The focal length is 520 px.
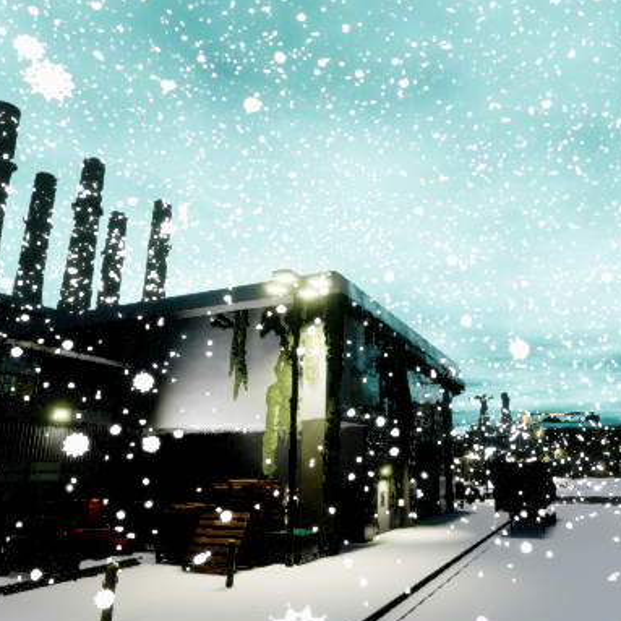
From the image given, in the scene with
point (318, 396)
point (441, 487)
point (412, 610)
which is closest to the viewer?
point (412, 610)

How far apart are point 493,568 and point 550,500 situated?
589 inches

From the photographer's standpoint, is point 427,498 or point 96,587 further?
point 427,498

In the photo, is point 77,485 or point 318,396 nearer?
point 318,396

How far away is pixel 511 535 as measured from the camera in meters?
24.7

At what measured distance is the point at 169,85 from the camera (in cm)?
831

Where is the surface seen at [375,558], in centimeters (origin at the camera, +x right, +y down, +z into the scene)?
(236, 884, 1783)

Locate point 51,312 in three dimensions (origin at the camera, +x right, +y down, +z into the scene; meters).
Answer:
(-20.34, 0.35, 44.12)

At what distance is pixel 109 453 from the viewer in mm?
22751

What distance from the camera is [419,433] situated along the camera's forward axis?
103ft

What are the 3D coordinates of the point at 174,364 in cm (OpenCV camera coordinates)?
(-607, 256, 2457)

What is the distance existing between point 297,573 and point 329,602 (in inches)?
150

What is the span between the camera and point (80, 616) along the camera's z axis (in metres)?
12.3

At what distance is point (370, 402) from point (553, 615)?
1457 centimetres

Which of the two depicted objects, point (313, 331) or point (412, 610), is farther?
point (412, 610)

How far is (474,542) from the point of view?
68.3 feet

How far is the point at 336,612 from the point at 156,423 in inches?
586

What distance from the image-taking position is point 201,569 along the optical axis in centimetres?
1675

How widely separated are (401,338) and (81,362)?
15.2 meters

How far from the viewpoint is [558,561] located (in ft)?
57.9

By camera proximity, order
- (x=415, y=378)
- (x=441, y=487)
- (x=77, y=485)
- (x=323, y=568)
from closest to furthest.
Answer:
1. (x=323, y=568)
2. (x=77, y=485)
3. (x=415, y=378)
4. (x=441, y=487)

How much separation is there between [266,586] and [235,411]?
898 centimetres

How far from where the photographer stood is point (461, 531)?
24874 mm
